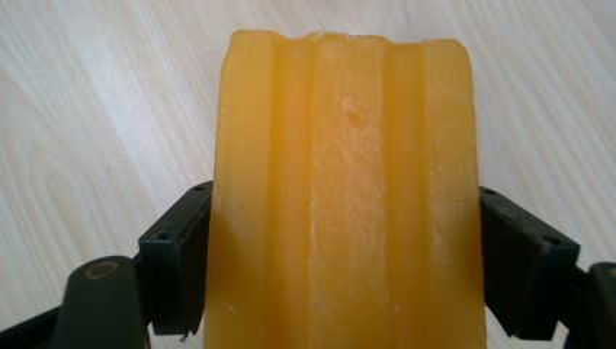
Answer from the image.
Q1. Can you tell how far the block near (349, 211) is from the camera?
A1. 7.4 cm

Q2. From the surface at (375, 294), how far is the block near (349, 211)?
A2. 2.0 cm

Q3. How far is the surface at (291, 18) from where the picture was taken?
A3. 15.4 cm

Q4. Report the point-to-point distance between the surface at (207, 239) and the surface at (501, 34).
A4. 17.1 cm

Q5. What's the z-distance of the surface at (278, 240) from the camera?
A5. 7.4 cm

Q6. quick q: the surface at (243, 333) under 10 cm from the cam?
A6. yes

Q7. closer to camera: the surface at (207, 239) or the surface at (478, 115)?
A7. the surface at (207, 239)

